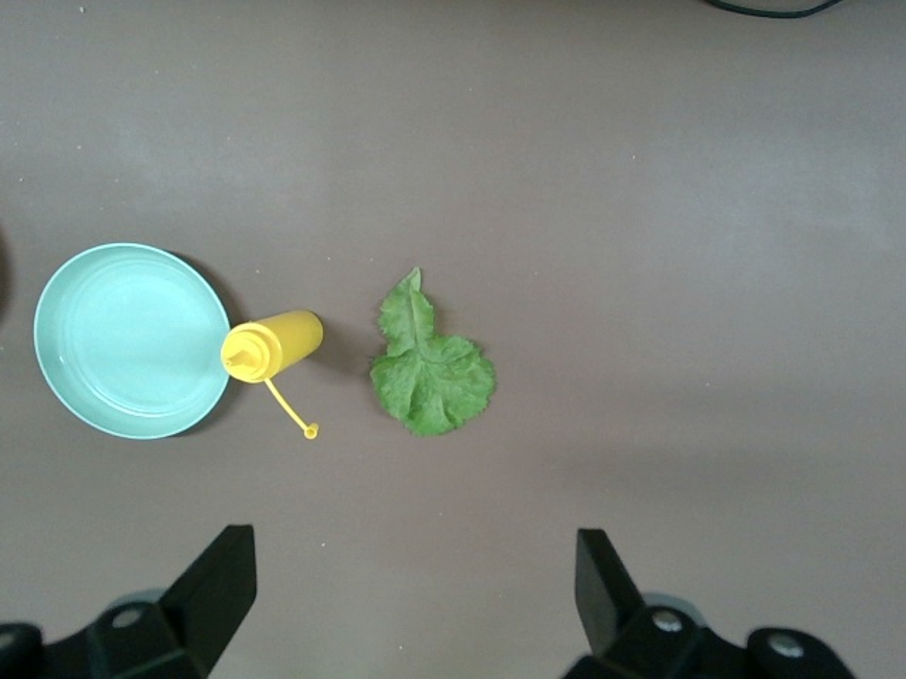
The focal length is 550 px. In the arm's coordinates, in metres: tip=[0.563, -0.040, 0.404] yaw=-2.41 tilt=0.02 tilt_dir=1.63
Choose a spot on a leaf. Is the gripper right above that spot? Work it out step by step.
Leaf: pixel (432, 381)
Spot straight below the gripper: (446, 350)
Offset right in the picture ~ -0.015 m
Offset up in the picture ~ -0.033 m
Picture right, in the arm's axes = (cos(yaw), sin(yaw)) = (cos(-2.41), sin(-2.41)) = (-0.744, -0.668)
Picture up, in the arm's axes = (-sin(yaw), cos(yaw)) = (0.668, -0.744)
Move = offset right * picture right + offset up * picture up = -0.015 * (-0.744, -0.668) + (-0.033) * (0.668, -0.744) = (-0.011, 0.035) m
New position = tip + move = (0.563, -0.040) + (-0.011, 0.035) = (0.552, -0.005) m
Distance to move = sqrt((-0.011)**2 + 0.035**2) = 0.037 m
Lined up (within 0.02 m)? 0.037 >= 0.02, so no
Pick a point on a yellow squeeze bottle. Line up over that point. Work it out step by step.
Yellow squeeze bottle: pixel (259, 350)
Spot straight below the gripper: (446, 350)
Offset right in the picture ~ -0.139 m
Offset up in the picture ~ 0.022 m
Picture right, in the arm's axes = (cos(yaw), sin(yaw)) = (cos(-2.41), sin(-2.41)) = (-0.744, -0.668)
Picture up, in the arm's axes = (-sin(yaw), cos(yaw)) = (0.668, -0.744)
Move = offset right * picture right + offset up * picture up = -0.139 * (-0.744, -0.668) + 0.022 * (0.668, -0.744) = (0.118, 0.076) m
New position = tip + move = (0.563, -0.040) + (0.118, 0.076) = (0.681, 0.036) m
Distance to move = sqrt(0.118**2 + 0.076**2) = 0.140 m
Lined up to begin with (within 0.02 m)? 0.140 >= 0.02, so no
